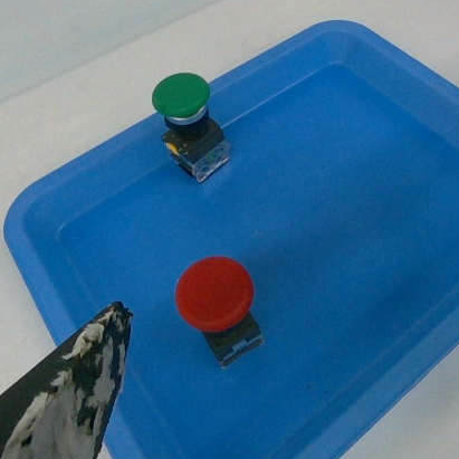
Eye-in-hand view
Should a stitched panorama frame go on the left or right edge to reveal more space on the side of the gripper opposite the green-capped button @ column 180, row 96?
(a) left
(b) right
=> (b)
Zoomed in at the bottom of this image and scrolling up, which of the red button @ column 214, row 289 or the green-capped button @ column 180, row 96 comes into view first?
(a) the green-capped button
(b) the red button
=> (b)
